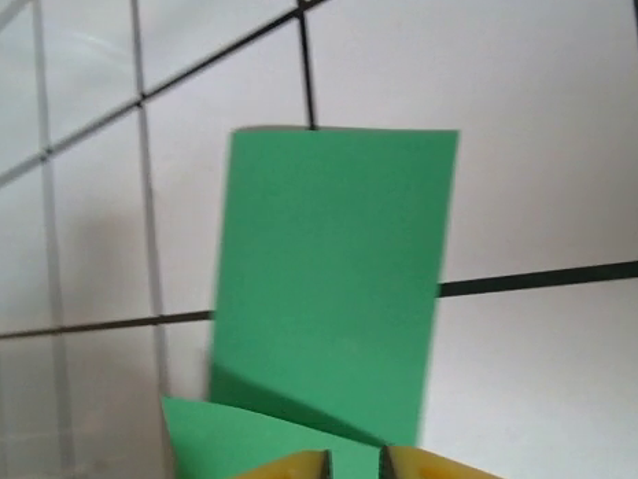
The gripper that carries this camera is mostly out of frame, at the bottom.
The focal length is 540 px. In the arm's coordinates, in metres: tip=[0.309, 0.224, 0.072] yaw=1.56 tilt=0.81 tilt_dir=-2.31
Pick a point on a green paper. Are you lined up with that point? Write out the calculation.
Green paper: pixel (332, 246)
Going straight down, the gripper lands at: (506, 411)
Error right in the picture ≈ -0.056 m
Error up in the picture ≈ 0.047 m
Picture right, in the arm's axes = (cos(yaw), sin(yaw)) = (cos(1.56), sin(1.56)) = (0.011, 1.000)
Picture up, in the arm's axes = (-sin(yaw), cos(yaw)) = (-1.000, 0.011)
Move = error right * picture right + error up * picture up = -0.056 * (0.011, 1.000) + 0.047 * (-1.000, 0.011) = (-0.048, -0.055) m
New position = tip + move = (0.309, 0.224) + (-0.048, -0.055) = (0.261, 0.169) m
Length of the move = sqrt((-0.048)^2 + (-0.055)^2) = 0.073 m
Lined up (within 0.02 m)? 0.073 >= 0.02, so no
